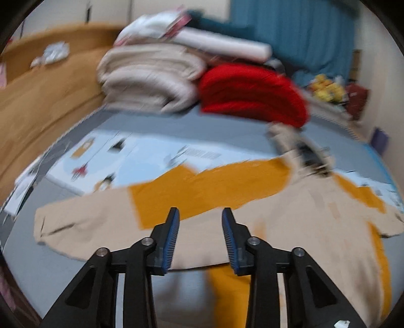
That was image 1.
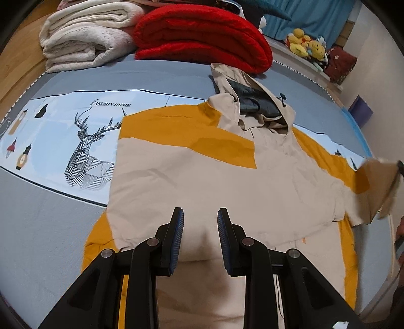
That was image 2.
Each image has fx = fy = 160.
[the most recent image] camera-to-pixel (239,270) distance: 6.6cm
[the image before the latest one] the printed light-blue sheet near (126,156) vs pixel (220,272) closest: pixel (220,272)
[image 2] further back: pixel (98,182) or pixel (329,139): pixel (329,139)
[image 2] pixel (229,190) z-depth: 25.4cm
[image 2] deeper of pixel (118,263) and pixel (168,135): pixel (168,135)
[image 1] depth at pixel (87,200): 30.6cm
